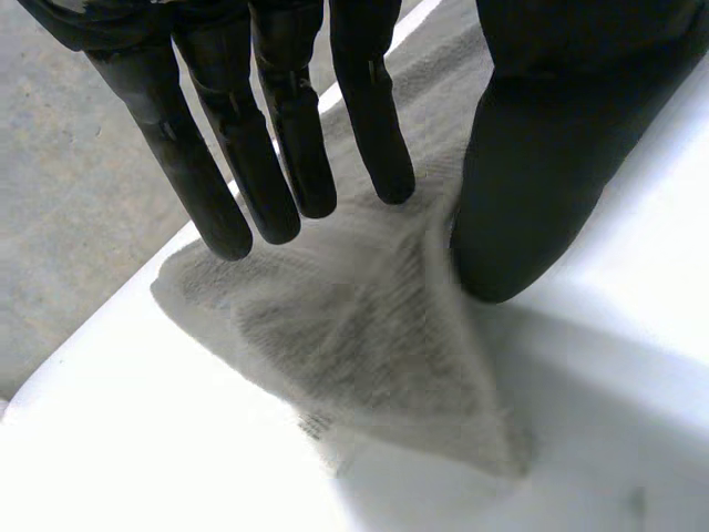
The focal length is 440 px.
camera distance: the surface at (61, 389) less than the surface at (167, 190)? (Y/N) Y.
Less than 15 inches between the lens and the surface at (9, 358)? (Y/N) N.
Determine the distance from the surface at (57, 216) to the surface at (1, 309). About 5.1 inches, straight-line.
